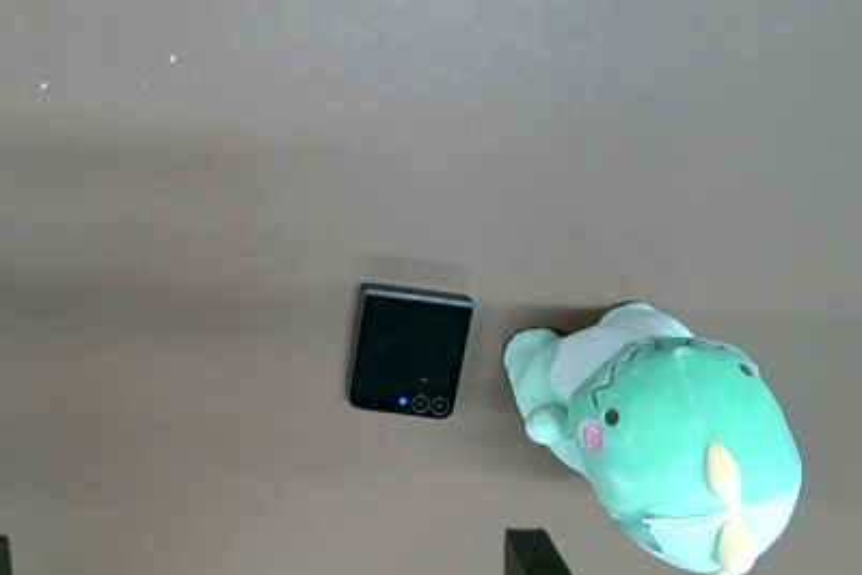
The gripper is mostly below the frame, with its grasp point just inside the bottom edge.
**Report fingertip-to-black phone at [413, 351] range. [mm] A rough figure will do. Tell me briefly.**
About 386mm straight-line.

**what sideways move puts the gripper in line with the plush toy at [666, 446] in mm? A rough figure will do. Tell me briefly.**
Close to 175mm to the right.

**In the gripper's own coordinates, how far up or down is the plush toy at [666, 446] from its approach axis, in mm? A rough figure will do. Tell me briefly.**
Go 58mm down.

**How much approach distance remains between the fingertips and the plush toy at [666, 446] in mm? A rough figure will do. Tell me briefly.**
That'd be 211mm.

